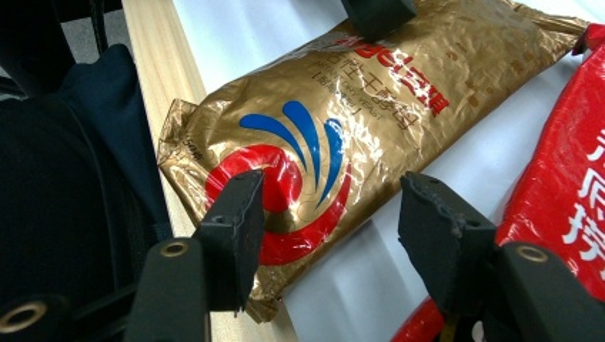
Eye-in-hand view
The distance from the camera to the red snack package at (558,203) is 9.3 cm.
